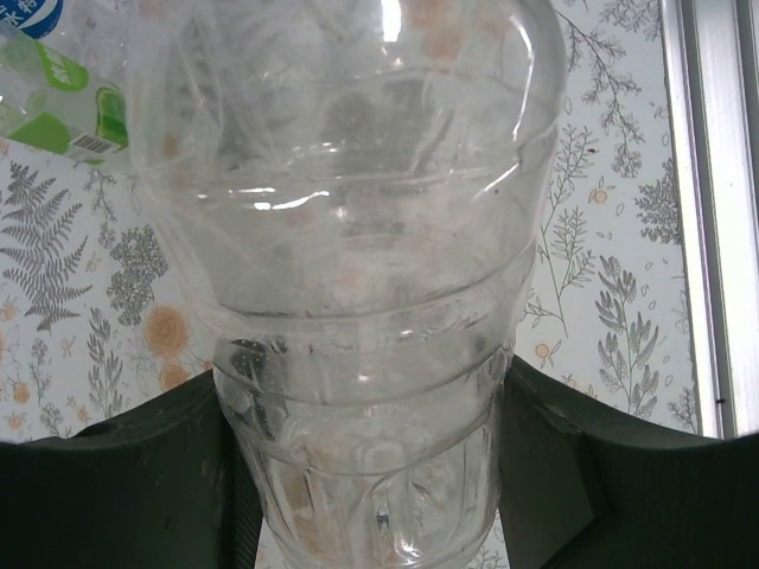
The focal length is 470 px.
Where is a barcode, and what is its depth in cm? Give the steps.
Pixel: (90, 142)
Edges: (78, 139), (110, 150)
Apparent size = √((110 - 78)² + (150 - 139)²) = 34 px
True size ≈ 2.3 cm
Depth = focal length · true size / apparent size = 470 · 2.3 / 34 = 31.8 cm
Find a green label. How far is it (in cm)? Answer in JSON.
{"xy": [67, 76], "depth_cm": 30.8}
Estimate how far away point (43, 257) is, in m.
0.411
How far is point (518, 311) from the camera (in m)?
0.304
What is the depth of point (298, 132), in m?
0.317
